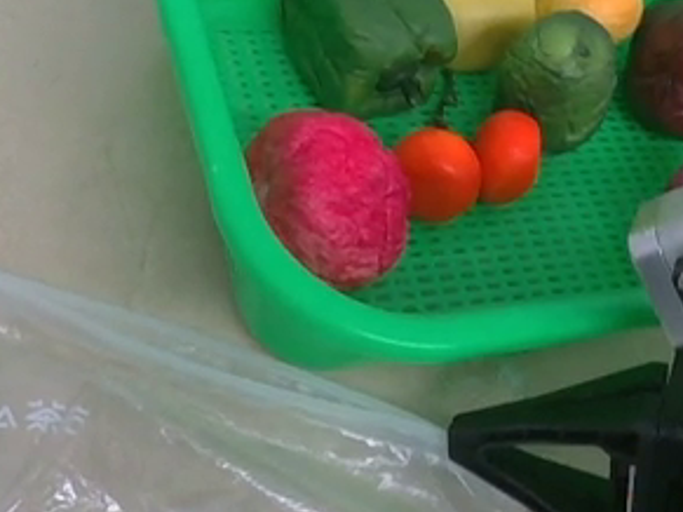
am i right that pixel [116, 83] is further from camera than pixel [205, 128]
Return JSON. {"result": true}
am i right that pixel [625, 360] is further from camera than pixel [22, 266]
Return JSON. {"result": true}
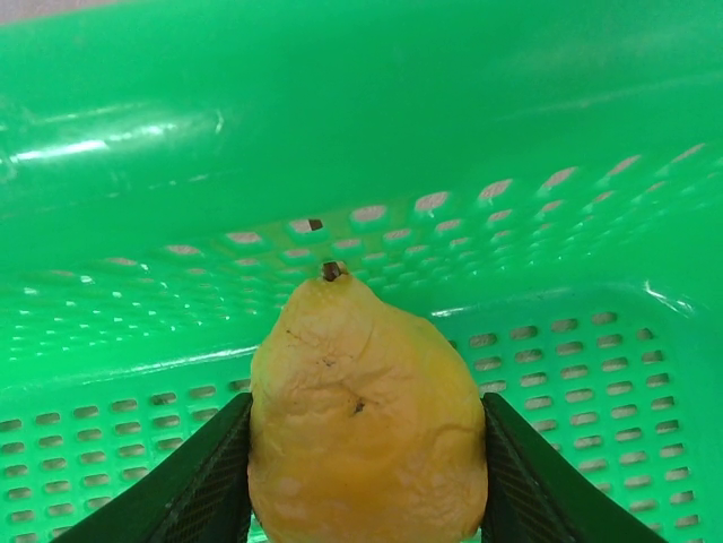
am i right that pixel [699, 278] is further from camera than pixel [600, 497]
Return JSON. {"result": true}
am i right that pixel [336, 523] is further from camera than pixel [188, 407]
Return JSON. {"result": false}
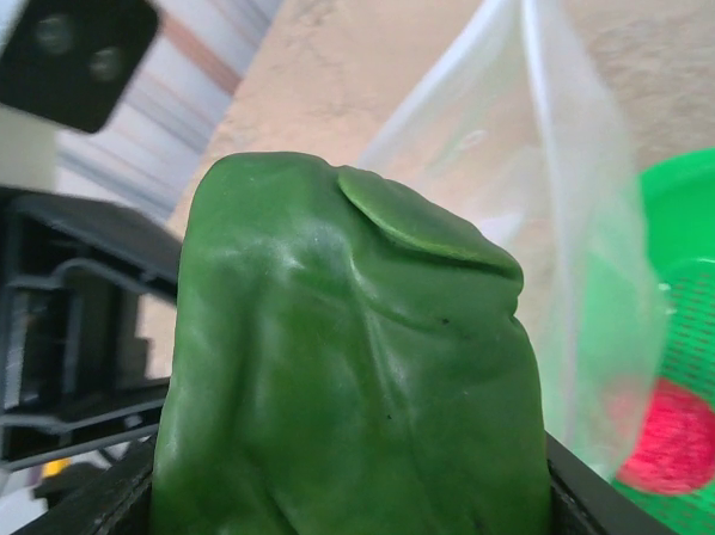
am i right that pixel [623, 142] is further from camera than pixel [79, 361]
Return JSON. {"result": true}
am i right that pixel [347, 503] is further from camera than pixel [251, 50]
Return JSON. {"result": false}
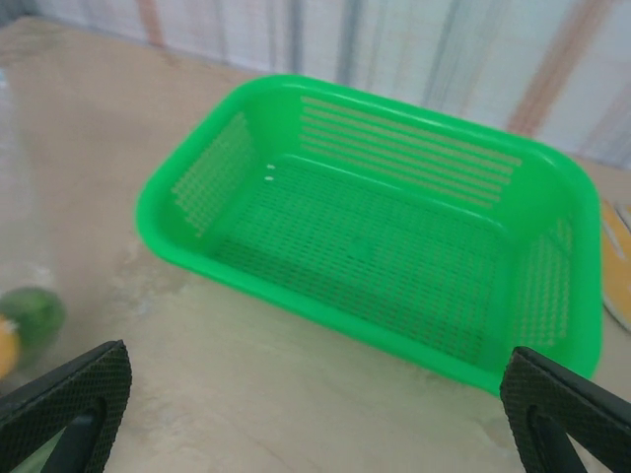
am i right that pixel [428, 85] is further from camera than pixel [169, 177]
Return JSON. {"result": true}
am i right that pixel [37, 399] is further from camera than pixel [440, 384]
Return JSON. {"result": false}
